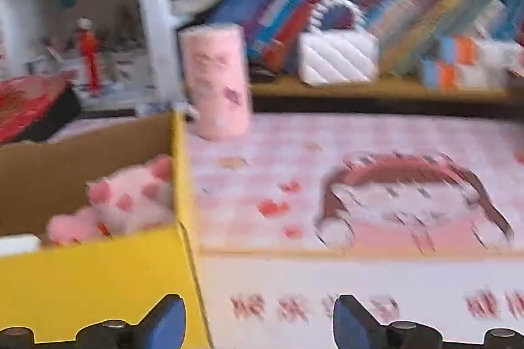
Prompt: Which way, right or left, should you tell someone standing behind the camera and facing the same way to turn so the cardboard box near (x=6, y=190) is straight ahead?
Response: left

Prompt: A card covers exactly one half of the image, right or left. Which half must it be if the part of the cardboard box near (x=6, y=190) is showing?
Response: right

